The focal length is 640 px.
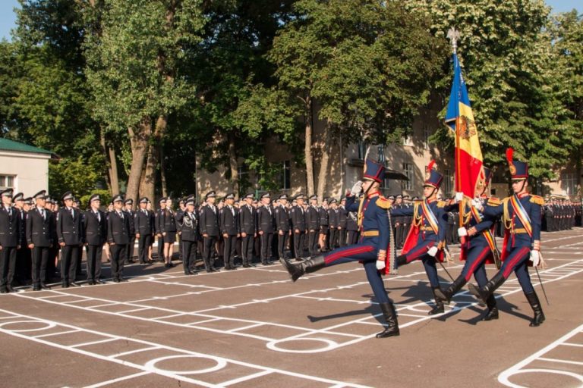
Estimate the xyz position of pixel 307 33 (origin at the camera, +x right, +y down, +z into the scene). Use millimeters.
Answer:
(796, -8209, 32750)

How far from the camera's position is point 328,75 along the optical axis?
31547mm

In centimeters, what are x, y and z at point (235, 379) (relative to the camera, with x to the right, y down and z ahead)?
(-54, 180, 621)

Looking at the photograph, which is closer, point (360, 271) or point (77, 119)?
point (360, 271)

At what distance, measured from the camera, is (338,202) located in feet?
81.4

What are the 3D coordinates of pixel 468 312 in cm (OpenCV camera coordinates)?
(277, 185, 1000)

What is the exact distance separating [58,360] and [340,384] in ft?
10.5

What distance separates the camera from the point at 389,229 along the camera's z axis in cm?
841

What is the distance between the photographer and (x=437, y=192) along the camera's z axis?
33.9 ft

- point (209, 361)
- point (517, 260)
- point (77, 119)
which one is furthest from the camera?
point (77, 119)

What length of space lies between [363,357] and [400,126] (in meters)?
28.7

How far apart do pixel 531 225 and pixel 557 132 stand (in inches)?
1549

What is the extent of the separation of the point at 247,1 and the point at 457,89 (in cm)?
2771

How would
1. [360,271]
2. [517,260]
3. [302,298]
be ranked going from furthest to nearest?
[360,271] > [302,298] > [517,260]

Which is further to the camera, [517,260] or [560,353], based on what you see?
[517,260]

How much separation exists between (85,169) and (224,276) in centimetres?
2646

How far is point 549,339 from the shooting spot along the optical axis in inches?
312

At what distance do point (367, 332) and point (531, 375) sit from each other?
8.59ft

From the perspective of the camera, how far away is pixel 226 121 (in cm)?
3469

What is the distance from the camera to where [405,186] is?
43.2 meters

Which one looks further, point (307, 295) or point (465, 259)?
point (307, 295)

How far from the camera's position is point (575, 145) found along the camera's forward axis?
4678cm

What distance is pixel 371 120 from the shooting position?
34.1 m
